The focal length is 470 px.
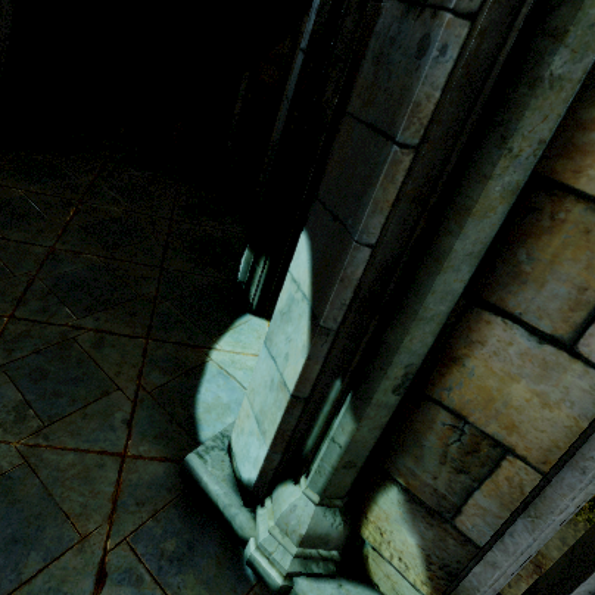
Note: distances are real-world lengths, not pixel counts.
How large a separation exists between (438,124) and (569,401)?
96 centimetres

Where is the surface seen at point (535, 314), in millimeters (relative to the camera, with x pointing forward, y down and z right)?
(1591, 38, 739)

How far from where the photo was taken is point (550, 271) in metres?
1.52

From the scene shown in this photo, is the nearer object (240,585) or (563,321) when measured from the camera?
(563,321)

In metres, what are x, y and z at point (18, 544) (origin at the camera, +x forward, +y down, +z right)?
(2.12, 1.07, -1.24)

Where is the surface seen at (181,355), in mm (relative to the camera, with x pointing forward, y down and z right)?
(3339, 391, -831)

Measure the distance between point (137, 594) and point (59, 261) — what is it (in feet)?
8.38

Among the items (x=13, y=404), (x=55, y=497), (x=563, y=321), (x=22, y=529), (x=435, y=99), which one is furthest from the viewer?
(x=13, y=404)

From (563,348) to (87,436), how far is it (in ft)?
7.62

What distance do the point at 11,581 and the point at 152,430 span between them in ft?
3.10

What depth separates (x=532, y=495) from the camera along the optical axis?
1.77m

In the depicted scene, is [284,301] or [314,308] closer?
[314,308]

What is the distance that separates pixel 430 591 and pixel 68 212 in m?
4.05

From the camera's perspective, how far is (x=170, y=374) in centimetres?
317

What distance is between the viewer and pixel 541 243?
1.51m

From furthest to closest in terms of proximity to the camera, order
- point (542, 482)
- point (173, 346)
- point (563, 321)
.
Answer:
point (173, 346) → point (542, 482) → point (563, 321)

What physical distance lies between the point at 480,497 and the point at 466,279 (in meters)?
0.86

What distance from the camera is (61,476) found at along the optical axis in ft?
7.90

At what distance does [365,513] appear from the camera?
90.0 inches

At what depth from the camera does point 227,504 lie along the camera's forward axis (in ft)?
8.10

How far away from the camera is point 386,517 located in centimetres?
222

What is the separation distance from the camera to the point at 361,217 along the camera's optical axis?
62.8 inches

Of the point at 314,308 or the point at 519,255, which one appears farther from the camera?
the point at 314,308
